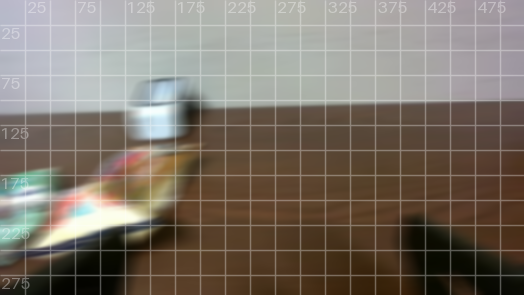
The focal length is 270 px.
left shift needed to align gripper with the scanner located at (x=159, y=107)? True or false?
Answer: True.
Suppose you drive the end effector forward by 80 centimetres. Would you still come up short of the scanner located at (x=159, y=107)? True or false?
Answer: False.
